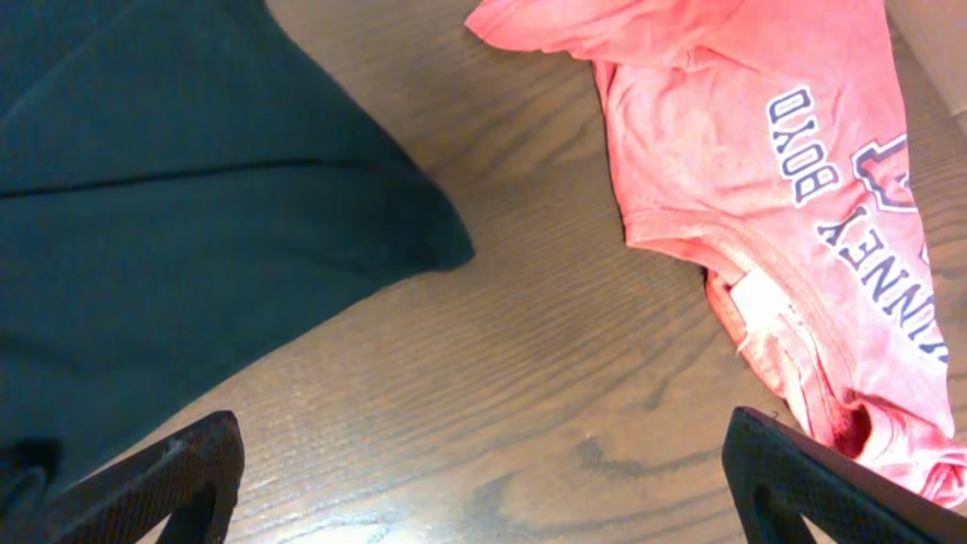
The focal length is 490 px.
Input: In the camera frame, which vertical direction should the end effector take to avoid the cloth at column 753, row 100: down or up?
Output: down
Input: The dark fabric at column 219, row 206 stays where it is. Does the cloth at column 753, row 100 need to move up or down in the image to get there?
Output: down
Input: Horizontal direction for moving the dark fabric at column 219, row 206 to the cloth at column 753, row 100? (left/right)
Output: right
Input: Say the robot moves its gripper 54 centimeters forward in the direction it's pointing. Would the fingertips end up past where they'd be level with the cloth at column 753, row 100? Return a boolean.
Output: true
